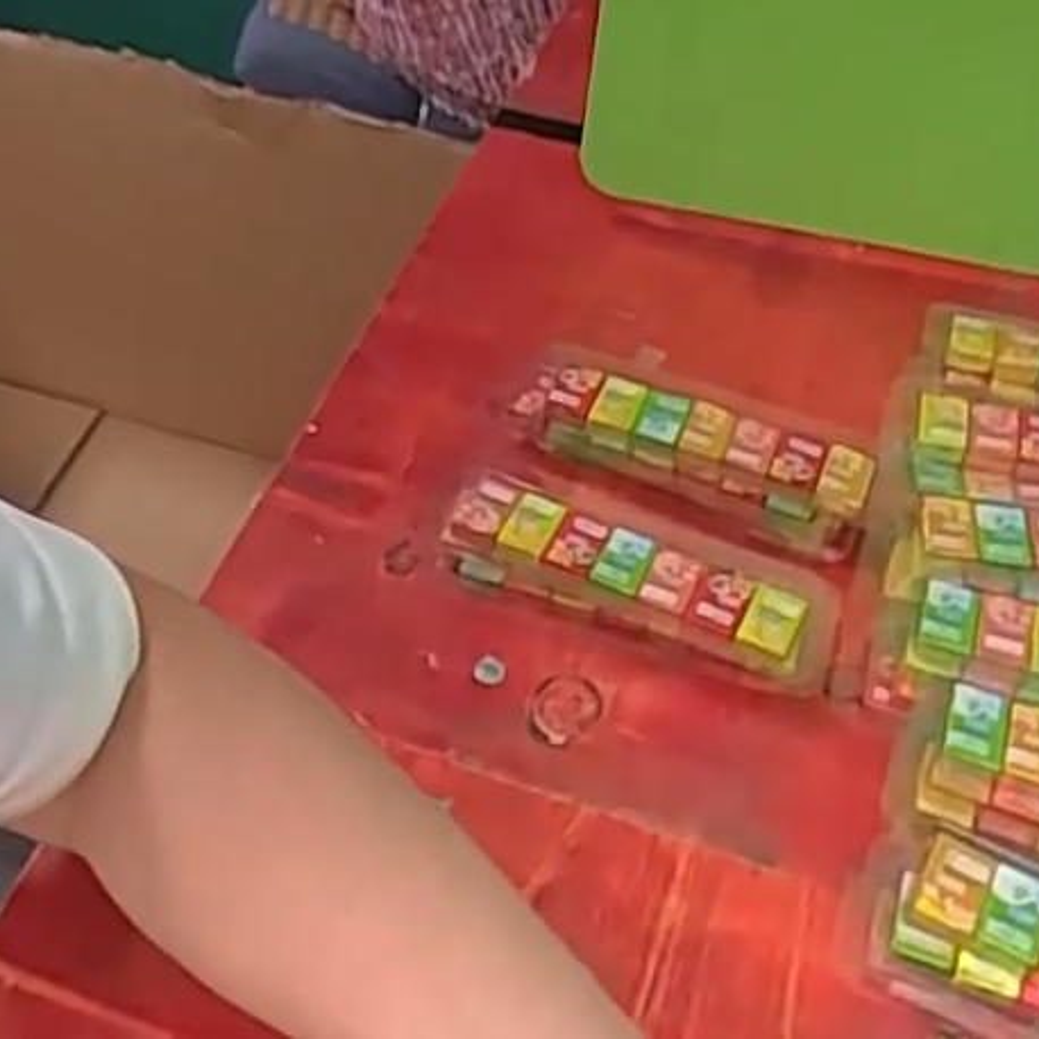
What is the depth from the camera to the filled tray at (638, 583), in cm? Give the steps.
Opposite edges: (450, 505), (833, 643)
True size across the view: about 14.2 cm
Apparent size = sqrt((833 - 450)^2 + (643 - 505)^2) = 407 px
Focal length: about 1330 px
Depth = focal length * true size / apparent size = 1330 * 14.2 / 407 = 46.4 cm
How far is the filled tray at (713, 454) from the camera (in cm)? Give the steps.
Opposite edges: (531, 375), (863, 512)
True size across the view: about 13.6 cm
Apparent size = sqrt((863 - 531)^2 + (512 - 375)^2) = 359 px
Depth = focal length * true size / apparent size = 1330 * 13.6 / 359 = 50.4 cm
